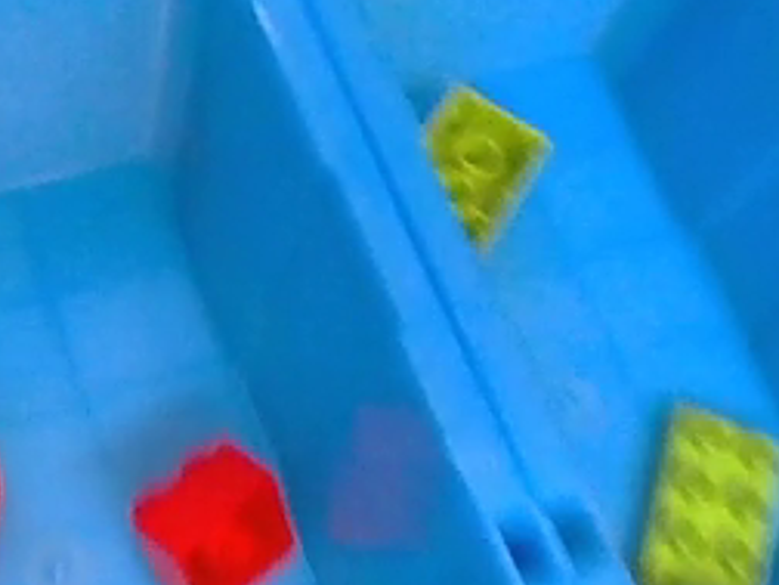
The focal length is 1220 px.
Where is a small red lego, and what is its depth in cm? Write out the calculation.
Position in the image: (214, 527)
Edge pixels: (161, 574), (273, 476)
Size in the image = √((273 − 161)² + (574 − 476)²) = 149 px
True size ≈ 3.6 cm
Distance from the camera = focal length × true size ÷ size in the image = 1220 × 3.6 ÷ 149 = 29.5 cm
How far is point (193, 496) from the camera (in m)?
0.294
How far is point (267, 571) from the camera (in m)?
0.304
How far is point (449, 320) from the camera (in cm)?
22.9
